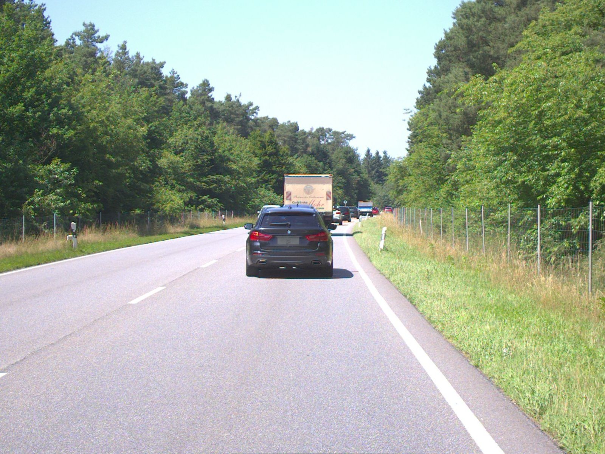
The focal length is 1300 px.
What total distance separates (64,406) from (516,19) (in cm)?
7294

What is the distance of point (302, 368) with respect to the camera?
12180 mm

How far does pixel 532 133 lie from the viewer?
38085 millimetres

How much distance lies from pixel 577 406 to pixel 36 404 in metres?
4.03

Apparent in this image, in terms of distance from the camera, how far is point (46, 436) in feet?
27.8

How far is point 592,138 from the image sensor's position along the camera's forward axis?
3870 cm

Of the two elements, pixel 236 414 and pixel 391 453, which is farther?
pixel 236 414

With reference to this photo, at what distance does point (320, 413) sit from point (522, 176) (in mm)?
29257

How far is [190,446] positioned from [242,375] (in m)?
3.33

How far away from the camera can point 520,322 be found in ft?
52.3

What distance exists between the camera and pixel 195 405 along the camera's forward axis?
9782 millimetres

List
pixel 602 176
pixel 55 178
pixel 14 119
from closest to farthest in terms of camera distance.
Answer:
1. pixel 602 176
2. pixel 55 178
3. pixel 14 119

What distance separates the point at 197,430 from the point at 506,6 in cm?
7343

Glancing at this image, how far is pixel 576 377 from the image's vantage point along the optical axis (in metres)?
10.8

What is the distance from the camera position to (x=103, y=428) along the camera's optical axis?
29.0 feet

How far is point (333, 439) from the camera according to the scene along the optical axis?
8.58m

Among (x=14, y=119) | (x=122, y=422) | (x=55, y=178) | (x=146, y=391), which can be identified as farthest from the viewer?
(x=14, y=119)

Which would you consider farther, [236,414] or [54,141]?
[54,141]

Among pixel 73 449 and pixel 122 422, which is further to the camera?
pixel 122 422

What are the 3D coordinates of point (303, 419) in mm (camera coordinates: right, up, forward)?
(6, -1354, 9206)

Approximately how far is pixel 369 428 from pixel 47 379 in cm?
357

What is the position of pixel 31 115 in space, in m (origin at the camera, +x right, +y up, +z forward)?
(-12.71, 5.19, 60.91)

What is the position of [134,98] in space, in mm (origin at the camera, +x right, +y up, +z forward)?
(-9210, 7021, 71124)
